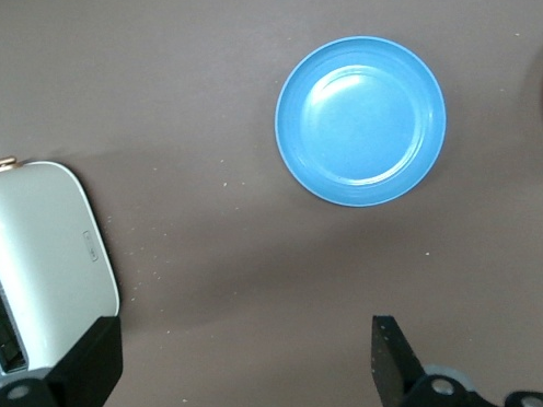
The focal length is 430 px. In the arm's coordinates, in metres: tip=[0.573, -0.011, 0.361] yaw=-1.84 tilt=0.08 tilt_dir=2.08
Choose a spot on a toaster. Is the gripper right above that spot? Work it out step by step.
Toaster: pixel (12, 231)
Going straight down, the gripper lands at: (284, 171)
Error right in the picture: about -0.249 m
Error up in the picture: about -0.029 m
Picture right, in the arm's axes = (cos(yaw), sin(yaw)) = (cos(-1.84), sin(-1.84)) = (-0.266, -0.964)
Picture up, in the arm's axes = (-sin(yaw), cos(yaw)) = (0.964, -0.266)
Move = error right * picture right + error up * picture up = -0.249 * (-0.266, -0.964) + (-0.029) * (0.964, -0.266) = (0.038, 0.248) m
Goal = tip + move = (0.573, -0.011) + (0.038, 0.248) = (0.611, 0.237) m
Length of the move = sqrt(0.038^2 + 0.248^2) = 0.251 m
Lined up (within 0.02 m)? 0.251 >= 0.02, so no
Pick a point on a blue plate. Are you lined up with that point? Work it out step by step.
Blue plate: pixel (362, 115)
Going straight down, the gripper lands at: (284, 171)
Error right in the picture: about 0.095 m
Error up in the picture: about 0.068 m
Picture right, in the arm's axes = (cos(yaw), sin(yaw)) = (cos(-1.84), sin(-1.84)) = (-0.266, -0.964)
Picture up, in the arm's axes = (-sin(yaw), cos(yaw)) = (0.964, -0.266)
Move = error right * picture right + error up * picture up = 0.095 * (-0.266, -0.964) + 0.068 * (0.964, -0.266) = (0.040, -0.110) m
Goal = tip + move = (0.573, -0.011) + (0.040, -0.110) = (0.613, -0.121) m
Length of the move = sqrt(0.040^2 + (-0.110)^2) = 0.117 m
Lined up (within 0.02 m)? 0.117 >= 0.02, so no
